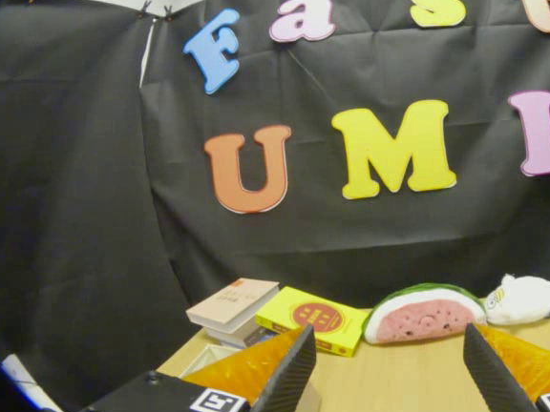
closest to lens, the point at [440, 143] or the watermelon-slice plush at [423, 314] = The watermelon-slice plush at [423, 314].
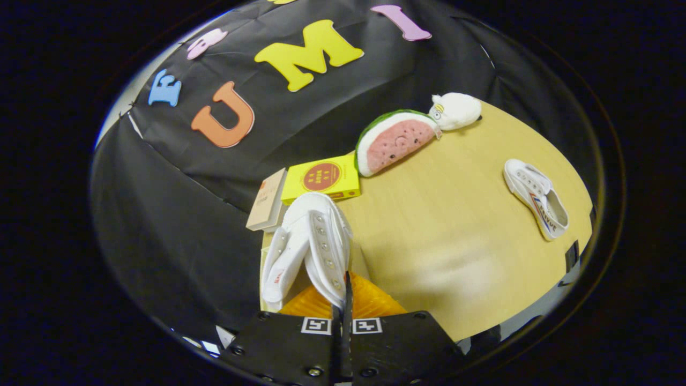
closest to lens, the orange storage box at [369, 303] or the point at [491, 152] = The orange storage box at [369, 303].
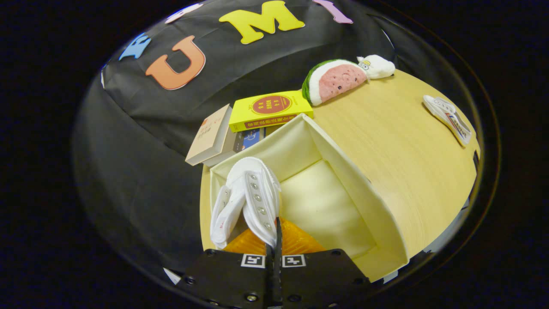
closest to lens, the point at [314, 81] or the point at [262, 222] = The point at [262, 222].
